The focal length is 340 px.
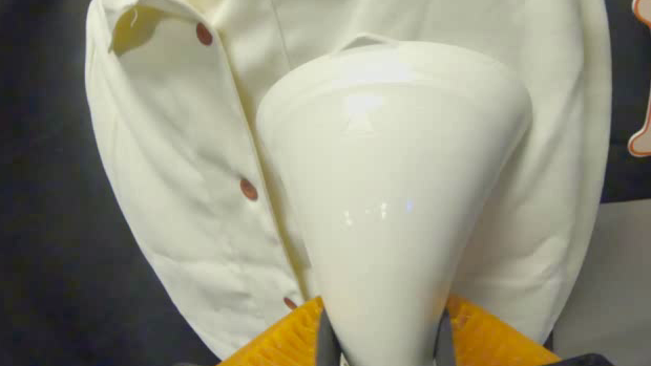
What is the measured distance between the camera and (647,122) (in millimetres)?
359

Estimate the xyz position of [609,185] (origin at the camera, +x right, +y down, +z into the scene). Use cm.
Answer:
(50.9, 2.2, 45.7)

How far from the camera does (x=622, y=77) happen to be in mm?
345

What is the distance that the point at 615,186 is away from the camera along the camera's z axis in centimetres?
45.2

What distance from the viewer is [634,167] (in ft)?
1.359

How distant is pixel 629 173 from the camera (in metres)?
0.425

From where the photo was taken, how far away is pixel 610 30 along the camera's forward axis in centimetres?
31.3

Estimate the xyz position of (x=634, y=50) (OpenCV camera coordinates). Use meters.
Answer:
(0.459, -0.220, 0.309)

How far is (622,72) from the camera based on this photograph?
34.1 centimetres

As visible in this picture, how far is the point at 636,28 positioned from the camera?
0.936 ft

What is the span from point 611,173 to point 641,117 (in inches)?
5.23

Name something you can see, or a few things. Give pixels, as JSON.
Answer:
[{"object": "glossy white garment steamer", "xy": [387, 179]}]
